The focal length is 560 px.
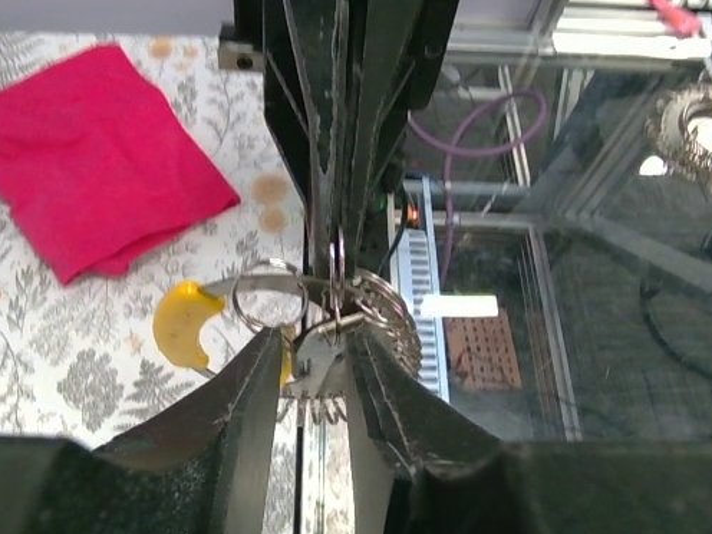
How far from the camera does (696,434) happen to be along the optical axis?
0.510 meters

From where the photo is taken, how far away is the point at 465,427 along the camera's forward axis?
0.084m

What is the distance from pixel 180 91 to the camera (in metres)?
0.655

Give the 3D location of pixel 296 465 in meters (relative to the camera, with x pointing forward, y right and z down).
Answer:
(0.466, -0.051, 0.168)

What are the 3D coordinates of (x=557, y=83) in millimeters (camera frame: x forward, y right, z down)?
(715, 253, -230)

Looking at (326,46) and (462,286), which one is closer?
(326,46)

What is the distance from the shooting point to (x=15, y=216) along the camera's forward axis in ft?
1.778

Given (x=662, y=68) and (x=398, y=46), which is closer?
(x=398, y=46)

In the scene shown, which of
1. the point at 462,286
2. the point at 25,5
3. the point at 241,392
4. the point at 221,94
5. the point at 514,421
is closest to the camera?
the point at 241,392

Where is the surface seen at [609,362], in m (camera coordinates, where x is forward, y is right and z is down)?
(0.537, 0.238, 0.090)

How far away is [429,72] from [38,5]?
0.731 meters

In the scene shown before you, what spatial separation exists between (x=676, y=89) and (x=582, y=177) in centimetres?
20.6

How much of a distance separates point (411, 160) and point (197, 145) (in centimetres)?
23.8

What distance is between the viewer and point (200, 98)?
2.142 ft

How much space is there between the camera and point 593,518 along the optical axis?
0.031 m

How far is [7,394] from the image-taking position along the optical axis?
470mm

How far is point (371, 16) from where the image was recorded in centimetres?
14.3

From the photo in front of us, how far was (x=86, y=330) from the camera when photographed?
50.5cm

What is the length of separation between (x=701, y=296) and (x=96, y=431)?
594mm

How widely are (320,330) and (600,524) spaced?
125 millimetres

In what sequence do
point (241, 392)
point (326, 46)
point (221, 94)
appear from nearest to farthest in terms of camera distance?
1. point (241, 392)
2. point (326, 46)
3. point (221, 94)

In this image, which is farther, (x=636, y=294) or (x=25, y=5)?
(x=25, y=5)

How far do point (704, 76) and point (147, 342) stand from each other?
2.466 feet
